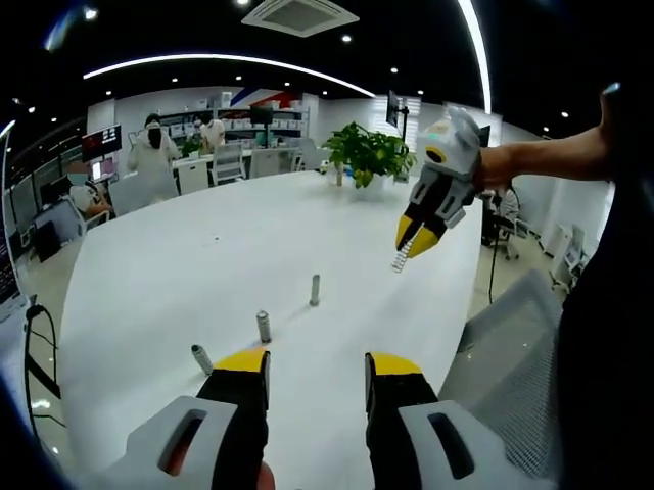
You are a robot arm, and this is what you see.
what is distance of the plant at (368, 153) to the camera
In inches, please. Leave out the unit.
30.8
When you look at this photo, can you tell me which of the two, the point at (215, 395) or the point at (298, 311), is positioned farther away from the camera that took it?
point at (298, 311)
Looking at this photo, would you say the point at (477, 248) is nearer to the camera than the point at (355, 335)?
no
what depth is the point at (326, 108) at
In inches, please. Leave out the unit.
247.7
